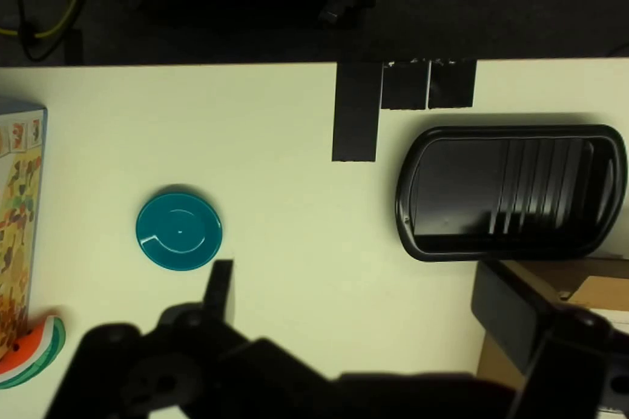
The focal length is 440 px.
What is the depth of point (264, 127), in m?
0.49
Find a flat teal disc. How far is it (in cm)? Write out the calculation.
Location: (179, 232)
Edges: (150, 259), (208, 202)
Apparent span = sqrt((208 - 150)^2 + (259 - 202)^2) = 81 px
True span: about 9.8 cm
Distance from the camera = focal length * true span / apparent span = 440 * 9.8 / 81 = 53.2 cm
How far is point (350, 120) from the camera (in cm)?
49.2
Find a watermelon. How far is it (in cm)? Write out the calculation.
Location: (33, 360)
Edges: (16, 347), (39, 373)
Apparent span = sqrt((39 - 16)^2 + (373 - 347)^2) = 35 px
True span: about 4.1 cm
Distance from the camera = focal length * true span / apparent span = 440 * 4.1 / 35 = 51.5 cm
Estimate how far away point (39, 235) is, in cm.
52.4
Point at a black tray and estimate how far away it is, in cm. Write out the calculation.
Location: (458, 188)
Edges: (395, 194), (625, 191)
Apparent span = sqrt((625 - 395)^2 + (194 - 191)^2) = 230 px
True span: about 25.2 cm
Distance from the camera = focal length * true span / apparent span = 440 * 25.2 / 230 = 48.2 cm
